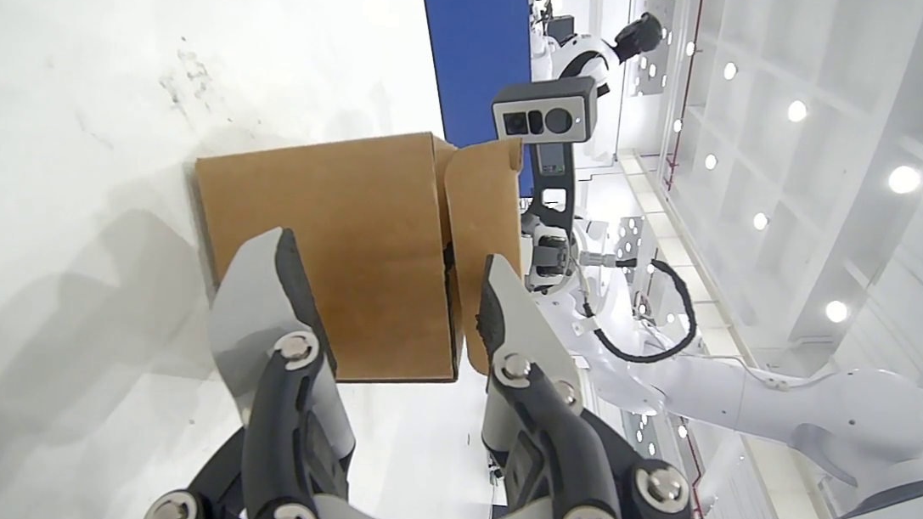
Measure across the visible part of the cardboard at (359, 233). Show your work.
Real span ~ 8.3 cm
Opposite edges: (359, 140), (359, 380)
Span in pixels = 380 - 140 = 240 px
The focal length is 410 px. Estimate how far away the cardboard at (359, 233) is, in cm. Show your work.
Distance = focal length * real span / span in pixels = 410 * 8.3 / 240 = 14.2 cm
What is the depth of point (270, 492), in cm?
6.6
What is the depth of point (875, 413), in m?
0.429
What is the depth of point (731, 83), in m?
5.909
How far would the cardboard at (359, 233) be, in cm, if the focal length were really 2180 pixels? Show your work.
Distance = focal length * real span / span in pixels = 2180 * 8.3 / 240 = 75.4 cm
